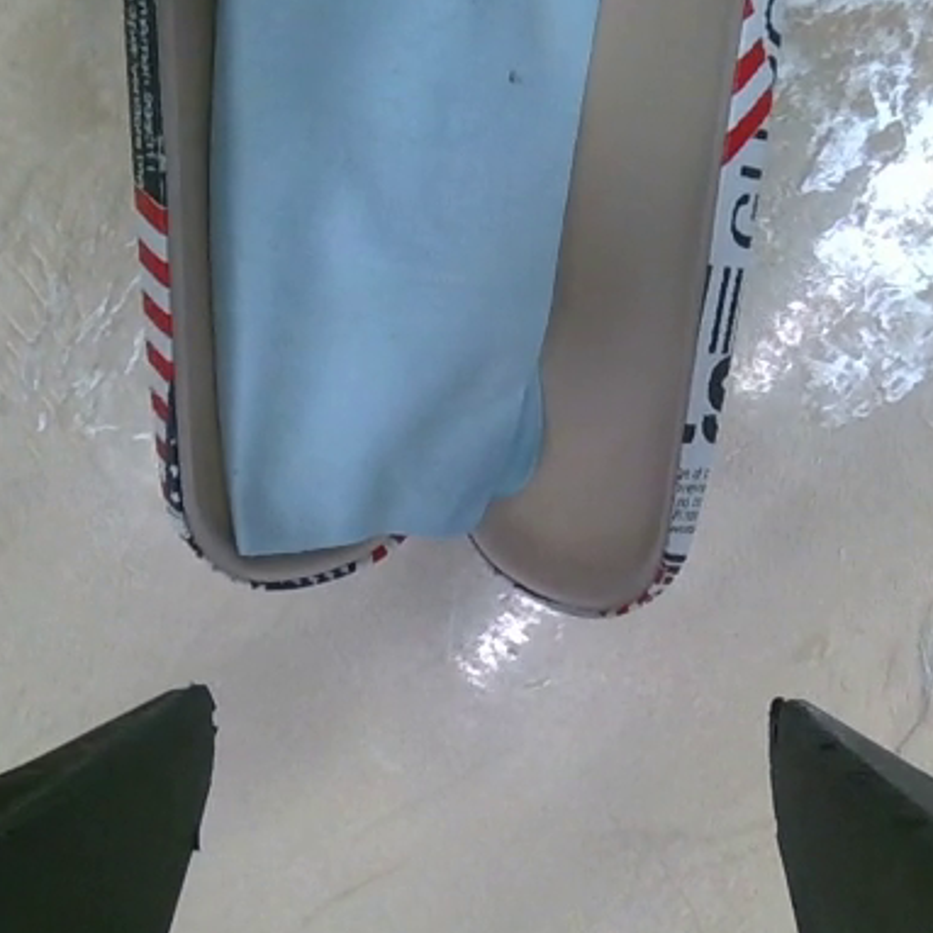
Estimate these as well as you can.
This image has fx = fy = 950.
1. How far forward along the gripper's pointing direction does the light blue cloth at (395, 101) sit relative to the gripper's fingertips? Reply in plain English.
The gripper's remaining advance to be level with the light blue cloth at (395, 101) is 8.6 cm.
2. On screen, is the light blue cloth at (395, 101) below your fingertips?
No.
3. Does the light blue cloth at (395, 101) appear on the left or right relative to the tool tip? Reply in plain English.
Horizontally, the light blue cloth at (395, 101) is offset from the gripper to the left.
